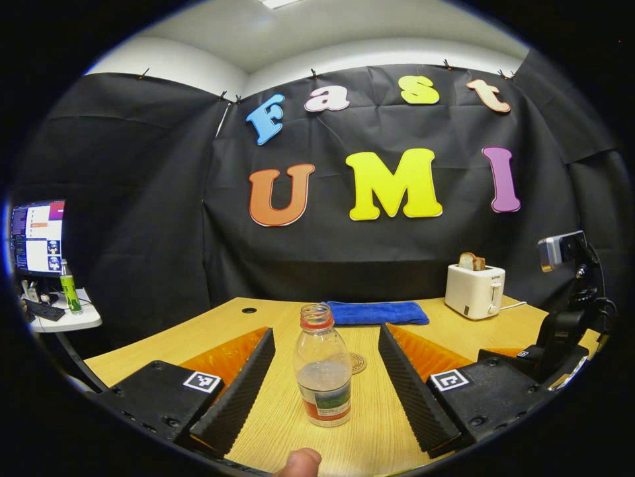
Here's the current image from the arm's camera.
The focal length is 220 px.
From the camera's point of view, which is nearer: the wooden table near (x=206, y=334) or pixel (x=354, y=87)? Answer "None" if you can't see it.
the wooden table near (x=206, y=334)

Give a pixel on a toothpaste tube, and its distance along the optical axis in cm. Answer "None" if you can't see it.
None

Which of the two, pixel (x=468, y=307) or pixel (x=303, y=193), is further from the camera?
pixel (x=303, y=193)

